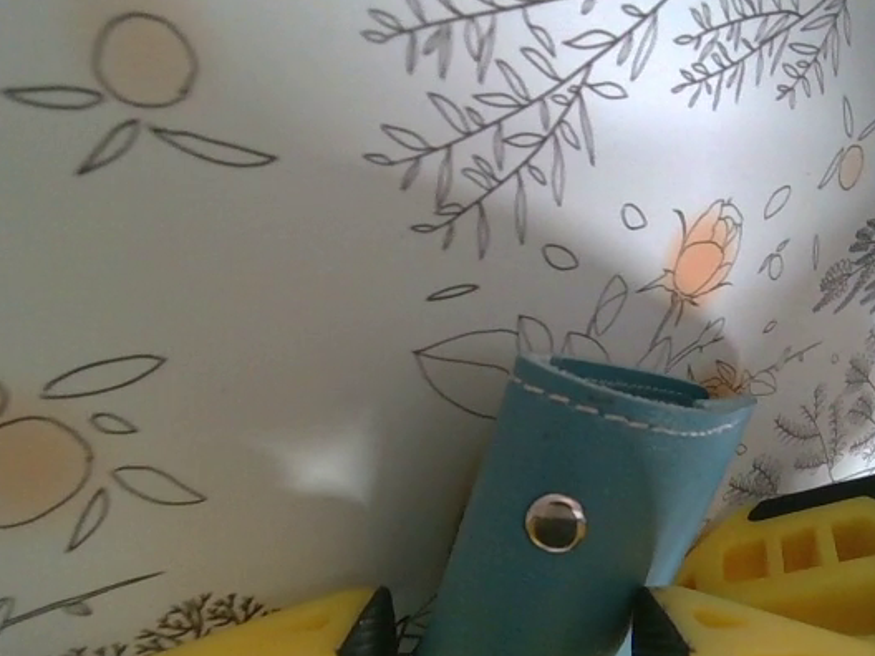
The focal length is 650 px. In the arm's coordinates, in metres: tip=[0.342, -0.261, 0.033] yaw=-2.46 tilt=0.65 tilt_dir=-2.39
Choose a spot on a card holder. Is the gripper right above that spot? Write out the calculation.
Card holder: pixel (549, 595)
Where the gripper would land: (516, 616)
Offset right in the picture: about 0.001 m
Offset up in the picture: about 0.007 m
Picture right, in the arm's axes = (cos(yaw), sin(yaw)) = (cos(-2.46), sin(-2.46)) = (-0.777, -0.630)
Picture up, in the arm's axes = (-sin(yaw), cos(yaw)) = (0.630, -0.777)
Move = offset right * picture right + offset up * picture up = 0.001 * (-0.777, -0.630) + 0.007 * (0.630, -0.777) = (0.004, -0.006) m
Goal = tip + move = (0.342, -0.261) + (0.004, -0.006) = (0.346, -0.267) m
Distance to move = sqrt(0.004^2 + (-0.006)^2) = 0.007 m
Lined up (within 0.02 m)? 0.007 < 0.02, so yes
